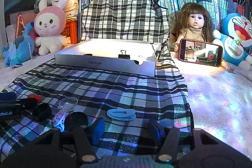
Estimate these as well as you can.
longest extent of the light blue clip seen at (121, 114) (centimeters):
4.1
the light blue clip seen at (121, 114) observed depth (centimeters):
18.2
the small pastel toy seen at (59, 119) camera distance (centimeters):
15.4
